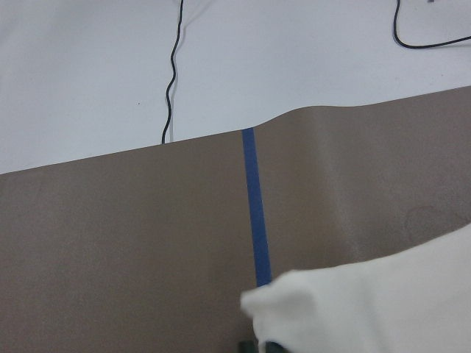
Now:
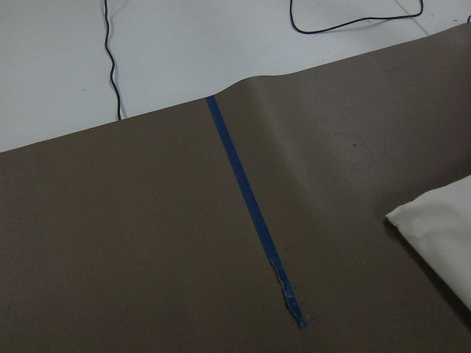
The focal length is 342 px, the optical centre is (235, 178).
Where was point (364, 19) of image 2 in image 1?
out of view
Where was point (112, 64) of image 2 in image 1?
[173, 76]
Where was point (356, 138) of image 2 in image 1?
[456, 220]
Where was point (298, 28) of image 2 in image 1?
[401, 41]
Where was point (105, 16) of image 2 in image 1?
[178, 25]
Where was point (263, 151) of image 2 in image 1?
[300, 218]
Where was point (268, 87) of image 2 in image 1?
[329, 122]
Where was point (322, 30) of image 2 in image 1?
[436, 44]
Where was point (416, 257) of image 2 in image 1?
out of view
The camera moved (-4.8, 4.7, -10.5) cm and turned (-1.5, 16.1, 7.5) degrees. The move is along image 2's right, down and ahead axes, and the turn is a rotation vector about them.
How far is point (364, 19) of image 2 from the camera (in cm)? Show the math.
Same point in image 1: out of view, so can't triangulate
Depth by eye: about 60.5 cm
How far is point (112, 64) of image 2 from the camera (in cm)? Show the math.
Same point in image 1: (173, 76)
Lens distortion: small
Corrected for the turn = (173, 76) rotated by (1.5, -16.1, -7.5) degrees = (49, 72)
Parallax in x = 49 - 112 = -63 px
Pixels from centre = 49 - 235 = -186 px
Depth = (focal length * move right - pixels from centre * move ahead) / parallax = (342 * (-4.8) - (-186) * (-10.5)) / (-63) = (-1641.6 - 1953) / (-63) = -3594.6 / (-63) = 57.1 cm
